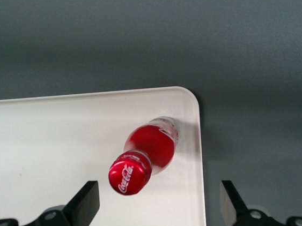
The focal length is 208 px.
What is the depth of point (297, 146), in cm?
31.4
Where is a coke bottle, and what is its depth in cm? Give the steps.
Pixel: (151, 146)
Edges: (128, 137), (160, 171)
Span in pixels = sqrt((160 - 128)^2 + (171 - 137)^2) = 47 px
Physical span: about 4.7 cm
Depth = focal length * physical span / span in pixels = 208 * 4.7 / 47 = 20.8 cm
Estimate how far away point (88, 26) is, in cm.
32.5
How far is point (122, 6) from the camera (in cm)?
32.0
